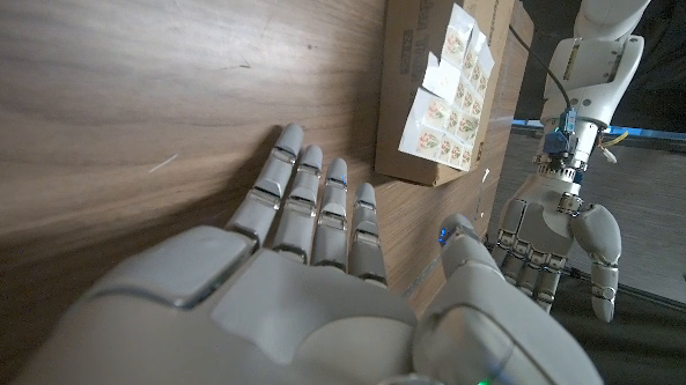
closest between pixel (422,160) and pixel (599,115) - Pixel (422,160).
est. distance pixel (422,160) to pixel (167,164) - 18.7 cm.
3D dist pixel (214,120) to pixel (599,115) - 44.5 cm.
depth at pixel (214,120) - 14.6 cm.
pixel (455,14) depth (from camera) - 18.9 cm.
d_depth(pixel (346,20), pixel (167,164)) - 6.5 cm.
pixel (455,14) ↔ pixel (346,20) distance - 7.9 cm.
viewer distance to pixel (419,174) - 23.7 cm.
